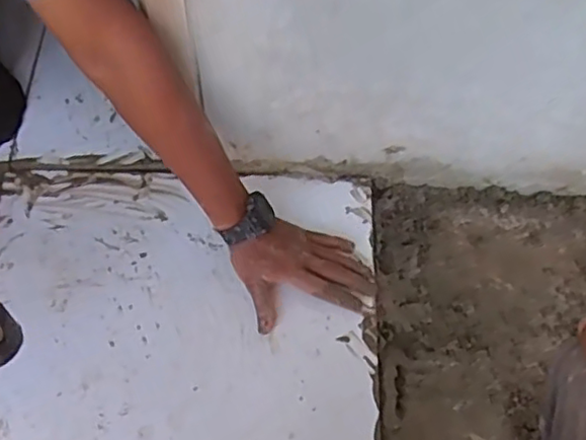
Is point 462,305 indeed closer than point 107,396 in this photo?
No

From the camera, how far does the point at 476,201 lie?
3.073ft

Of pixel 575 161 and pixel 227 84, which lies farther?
pixel 575 161

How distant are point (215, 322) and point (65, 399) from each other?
0.197 metres

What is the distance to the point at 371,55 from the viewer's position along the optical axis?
728 millimetres

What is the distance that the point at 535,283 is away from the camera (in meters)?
0.868

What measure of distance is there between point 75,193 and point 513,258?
60.4 centimetres

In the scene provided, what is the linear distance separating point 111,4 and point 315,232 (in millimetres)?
361

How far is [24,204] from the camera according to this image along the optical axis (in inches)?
34.33

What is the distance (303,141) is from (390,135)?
11.1cm

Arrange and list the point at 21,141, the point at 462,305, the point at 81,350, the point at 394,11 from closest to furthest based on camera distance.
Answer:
the point at 394,11 → the point at 81,350 → the point at 462,305 → the point at 21,141

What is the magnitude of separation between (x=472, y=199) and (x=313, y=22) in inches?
15.01

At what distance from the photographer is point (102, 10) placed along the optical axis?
0.628 meters

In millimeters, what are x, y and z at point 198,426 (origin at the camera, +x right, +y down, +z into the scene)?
(-108, 236, 713)

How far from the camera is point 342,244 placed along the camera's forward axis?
0.830m

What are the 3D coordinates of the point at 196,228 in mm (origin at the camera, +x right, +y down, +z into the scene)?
(-128, 14, 852)

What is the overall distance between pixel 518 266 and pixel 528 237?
0.050 m

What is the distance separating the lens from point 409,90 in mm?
778

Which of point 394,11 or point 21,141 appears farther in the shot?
point 21,141

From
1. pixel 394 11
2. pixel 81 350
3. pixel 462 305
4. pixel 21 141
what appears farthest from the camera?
pixel 21 141

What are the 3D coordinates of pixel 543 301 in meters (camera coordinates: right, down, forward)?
(0.328, 0.110, 0.853)

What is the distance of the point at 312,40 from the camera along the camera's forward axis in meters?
0.709

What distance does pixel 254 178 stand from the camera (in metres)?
0.893
